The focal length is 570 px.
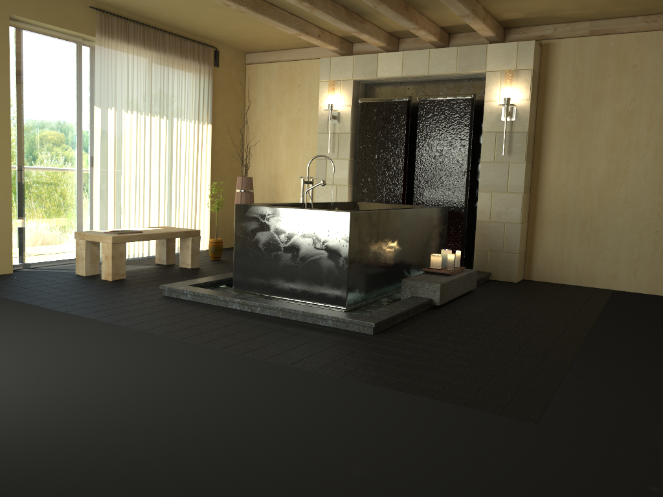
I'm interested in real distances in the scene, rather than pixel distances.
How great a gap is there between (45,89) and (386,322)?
4.13m

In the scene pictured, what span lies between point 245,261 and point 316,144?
3127 mm

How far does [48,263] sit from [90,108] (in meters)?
1.68

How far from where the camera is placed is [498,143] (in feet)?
19.4

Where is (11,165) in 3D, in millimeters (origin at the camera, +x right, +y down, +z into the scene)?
(-2985, -690, 5363)

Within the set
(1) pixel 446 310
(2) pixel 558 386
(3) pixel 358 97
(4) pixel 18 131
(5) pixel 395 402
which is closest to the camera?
(5) pixel 395 402

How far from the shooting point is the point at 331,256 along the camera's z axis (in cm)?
422

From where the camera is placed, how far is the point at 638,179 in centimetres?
557

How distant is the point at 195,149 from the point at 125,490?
581 cm

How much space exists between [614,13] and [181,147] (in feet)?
15.9

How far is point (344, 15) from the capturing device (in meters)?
5.60

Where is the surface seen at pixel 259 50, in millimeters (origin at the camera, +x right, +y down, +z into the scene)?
(-960, -2522, 7631)

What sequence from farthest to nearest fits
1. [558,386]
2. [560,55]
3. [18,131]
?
[560,55] > [18,131] > [558,386]

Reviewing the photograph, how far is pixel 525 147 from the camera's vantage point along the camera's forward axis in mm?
5769

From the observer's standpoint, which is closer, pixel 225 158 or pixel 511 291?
pixel 511 291

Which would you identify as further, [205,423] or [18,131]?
[18,131]

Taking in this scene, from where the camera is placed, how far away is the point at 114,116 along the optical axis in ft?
19.9

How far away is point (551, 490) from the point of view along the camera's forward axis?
72.8 inches

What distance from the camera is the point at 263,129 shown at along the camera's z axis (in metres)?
7.79

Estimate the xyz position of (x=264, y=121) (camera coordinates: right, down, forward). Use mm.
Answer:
(-907, -1603, 7769)

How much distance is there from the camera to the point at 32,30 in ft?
17.7

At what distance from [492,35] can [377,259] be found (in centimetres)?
290

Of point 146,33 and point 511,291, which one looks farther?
point 146,33
